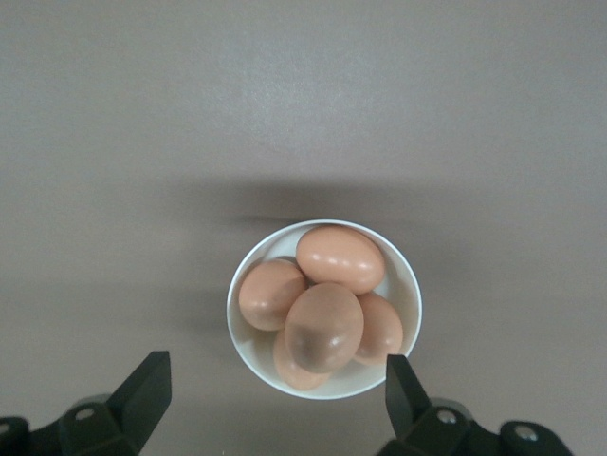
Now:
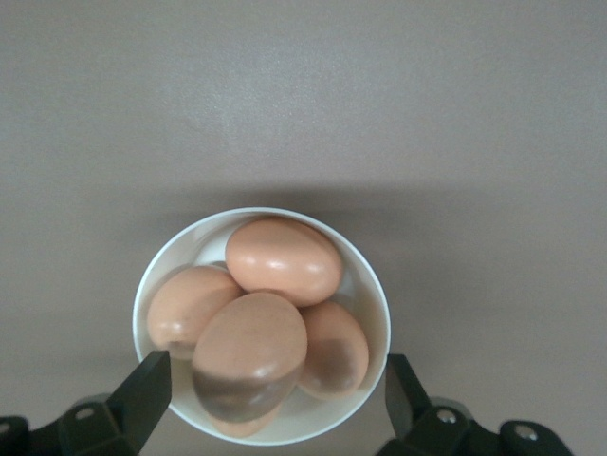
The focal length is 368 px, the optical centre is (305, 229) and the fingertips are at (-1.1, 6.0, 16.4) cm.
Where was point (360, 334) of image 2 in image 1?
[397, 317]
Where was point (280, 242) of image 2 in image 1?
[339, 245]
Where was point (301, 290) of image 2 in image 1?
[355, 282]
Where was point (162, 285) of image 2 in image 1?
[248, 274]
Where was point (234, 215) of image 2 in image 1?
[307, 223]
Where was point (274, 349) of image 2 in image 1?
[344, 325]
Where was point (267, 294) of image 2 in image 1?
[335, 285]
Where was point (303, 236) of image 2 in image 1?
[356, 240]
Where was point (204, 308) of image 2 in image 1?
[283, 292]
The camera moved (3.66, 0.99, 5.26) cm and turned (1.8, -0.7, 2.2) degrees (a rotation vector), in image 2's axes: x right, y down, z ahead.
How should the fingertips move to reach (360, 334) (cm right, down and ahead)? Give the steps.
Match in image 1: (397, 317)
Lens distortion: small
With the camera's turn undone = (397, 317) rotated by (-1.8, 0.7, -2.2) degrees = (406, 326)
Disparity in x = 406 − 360 = 46 px
Pixels from centre = 406 − 305 = 101 px
Depth = (focal length × move right − pixels from centre × move ahead) / disparity = (368 × 3.66 − 101 × 5.26) / 46 = (1346.88 − 531.26) / 46 = 815.62 / 46 = 17.7 cm
Right of the camera = (x − centre x) × depth / focal length = (360 − 305) × 17.7 / 368 = 2.6 cm
Down from the camera = (y − centre y) × depth / focal length = (334 − 229) × 17.7 / 368 = 5.1 cm
Offset = (right, down, depth) − fingertips = (2.6, 5.1, 17.7) − (-1.1, 6.0, 16.4) = (3.7, -0.9, 1.3) cm
Would the fingertips close on that exact spot? maybe
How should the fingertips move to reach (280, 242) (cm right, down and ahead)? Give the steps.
Match in image 1: (339, 245)
Lens distortion: small
With the camera's turn undone = (339, 245) rotated by (-1.8, 0.7, -2.2) degrees = (344, 255)
Disparity in x = 344 − 280 = 64 px
Pixels from centre = 344 − 305 = 39 px
Depth = (focal length × move right − pixels from centre × move ahead) / disparity = (368 × 3.66 − 39 × 5.26) / 64 = (1346.88 − 205.14) / 64 = 1141.74 / 64 = 17.8 cm
Right of the camera = (x − centre x) × depth / focal length = (280 − 305) × 17.8 / 368 = -1.2 cm
Down from the camera = (y − centre y) × depth / focal length = (242 − 229) × 17.8 / 368 = 0.6 cm
Offset = (right, down, depth) − fingertips = (-1.2, 0.6, 17.8) − (-1.1, 6.0, 16.4) = (-0.1, -5.4, 1.4) cm
Would the fingertips close on that exact spot? no
